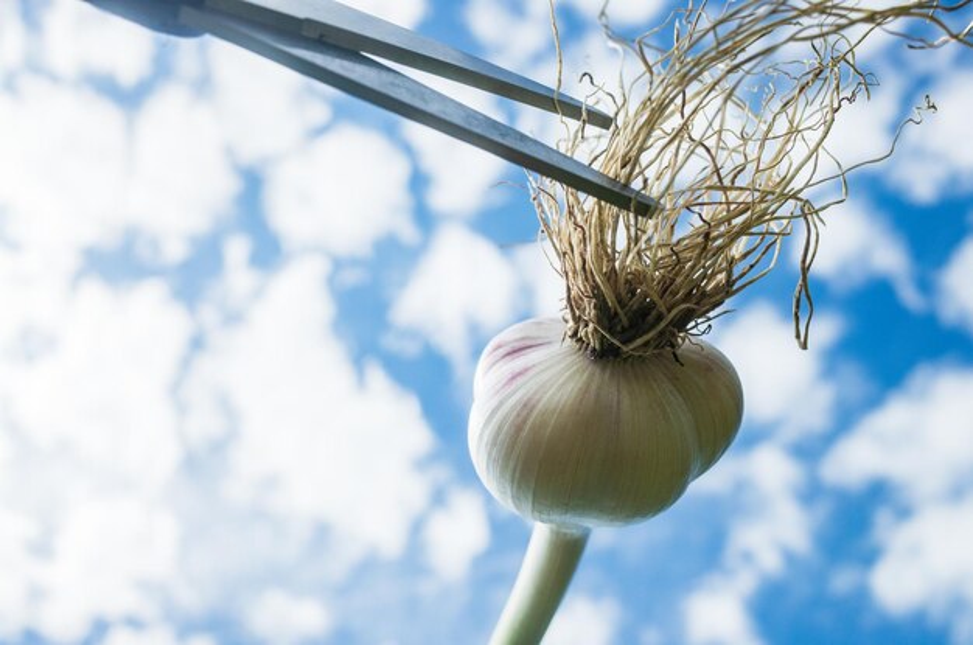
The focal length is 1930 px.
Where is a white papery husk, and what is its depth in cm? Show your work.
Location: (597, 425)
Endpoints: (470, 428), (740, 418)
Size in the image = sqrt((740 - 470)^2 + (428 - 418)^2) = 270 px
Real size ≈ 5.4 cm
Depth = focal length * real size / size in the image = 1930 * 5.4 / 270 = 38.6 cm
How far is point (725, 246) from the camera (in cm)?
38.6
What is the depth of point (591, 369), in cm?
38.8
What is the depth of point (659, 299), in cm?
38.2
